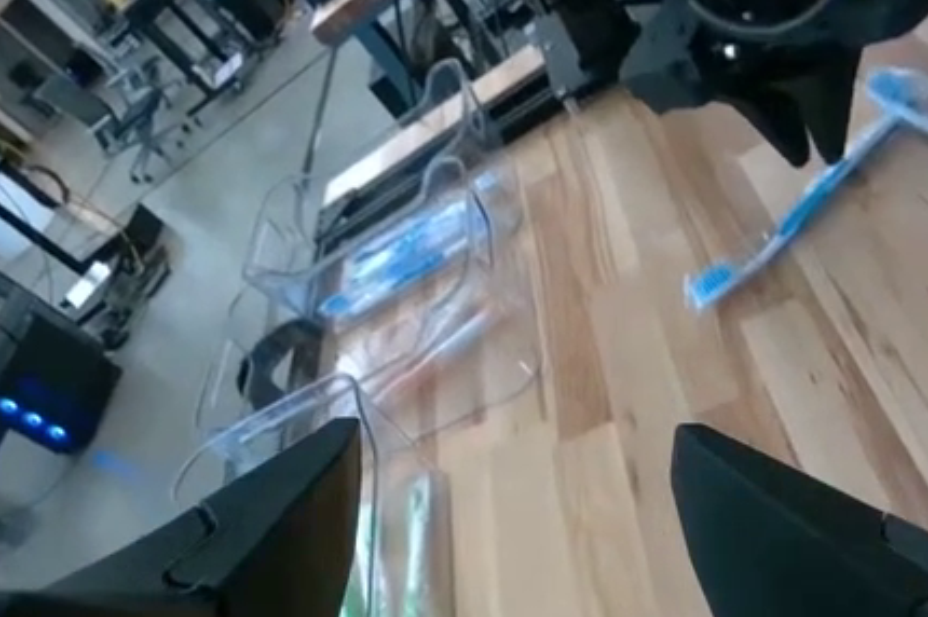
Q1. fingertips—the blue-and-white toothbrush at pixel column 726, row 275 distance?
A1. 36.9 centimeters.

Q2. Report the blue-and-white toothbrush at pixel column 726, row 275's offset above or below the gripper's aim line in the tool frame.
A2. Down 5.3 centimeters.

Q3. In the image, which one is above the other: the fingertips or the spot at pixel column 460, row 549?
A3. The fingertips.

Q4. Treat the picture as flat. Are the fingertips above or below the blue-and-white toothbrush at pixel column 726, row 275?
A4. Below.

